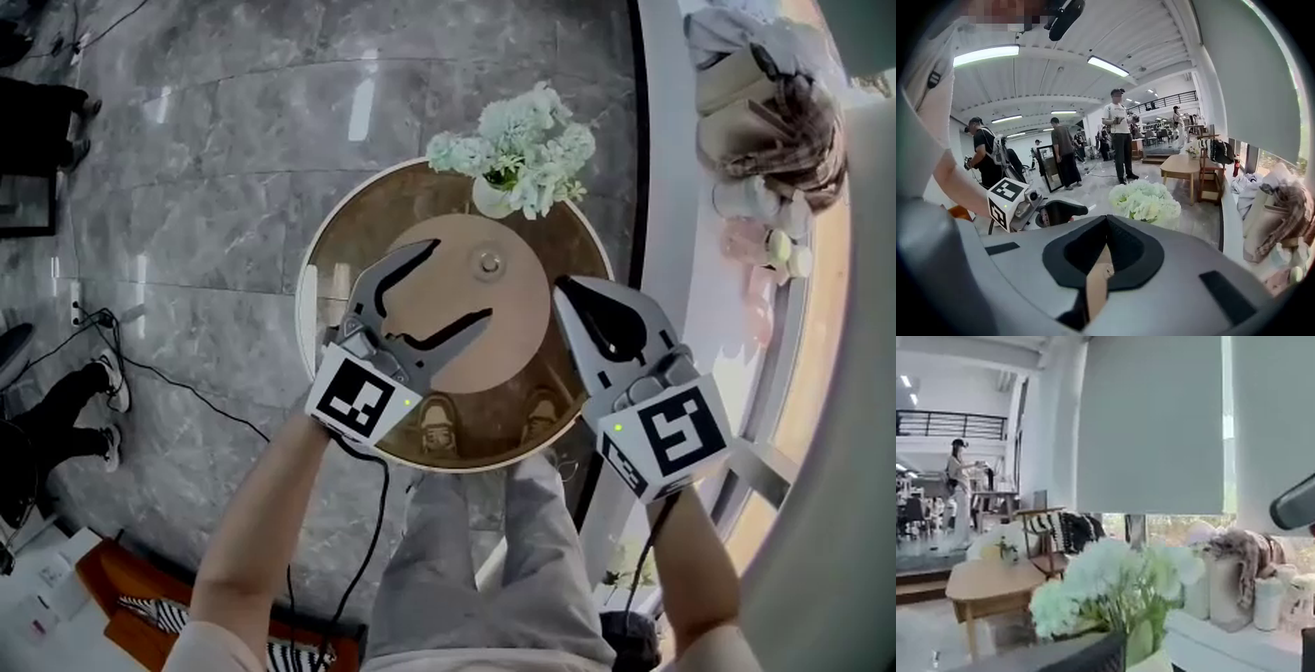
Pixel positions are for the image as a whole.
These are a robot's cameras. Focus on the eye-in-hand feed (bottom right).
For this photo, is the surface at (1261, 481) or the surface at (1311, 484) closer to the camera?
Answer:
The surface at (1311, 484)
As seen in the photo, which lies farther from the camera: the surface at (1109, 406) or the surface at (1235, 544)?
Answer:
The surface at (1109, 406)
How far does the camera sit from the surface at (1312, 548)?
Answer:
Around 61.2 centimeters
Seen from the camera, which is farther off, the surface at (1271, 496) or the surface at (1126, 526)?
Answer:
The surface at (1126, 526)
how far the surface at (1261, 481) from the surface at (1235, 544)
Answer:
Around 27.1 centimeters
